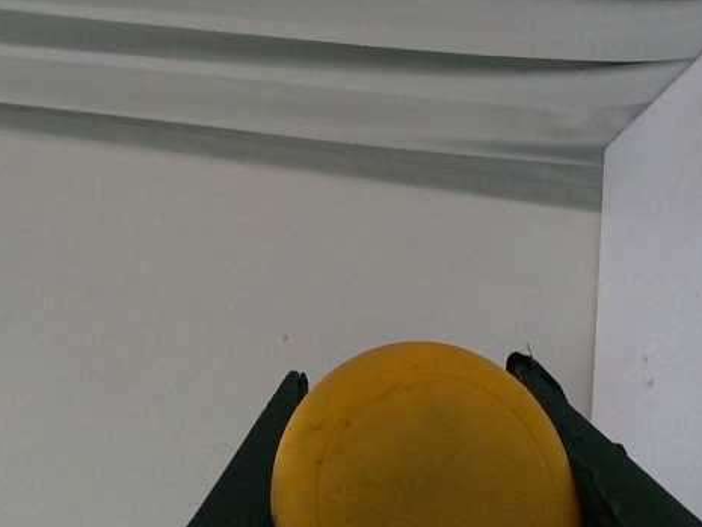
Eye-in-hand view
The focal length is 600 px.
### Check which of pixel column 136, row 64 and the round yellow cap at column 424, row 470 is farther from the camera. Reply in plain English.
Pixel column 136, row 64 is the more distant one.

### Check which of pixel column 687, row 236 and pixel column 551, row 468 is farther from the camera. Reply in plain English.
Pixel column 687, row 236 is the more distant one.

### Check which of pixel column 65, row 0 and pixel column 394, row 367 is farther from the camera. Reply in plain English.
Pixel column 65, row 0 is the more distant one.

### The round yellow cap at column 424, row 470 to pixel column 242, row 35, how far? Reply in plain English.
Roughly 60.6 cm.

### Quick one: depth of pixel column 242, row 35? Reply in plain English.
About 60.5 cm from the camera.

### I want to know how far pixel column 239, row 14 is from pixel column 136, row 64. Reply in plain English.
Straight line: 18.2 cm.

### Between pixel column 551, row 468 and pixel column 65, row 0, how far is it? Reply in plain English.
Best guess: 63.5 cm.

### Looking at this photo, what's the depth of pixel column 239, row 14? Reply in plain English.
Roughly 56.0 cm from the viewpoint.

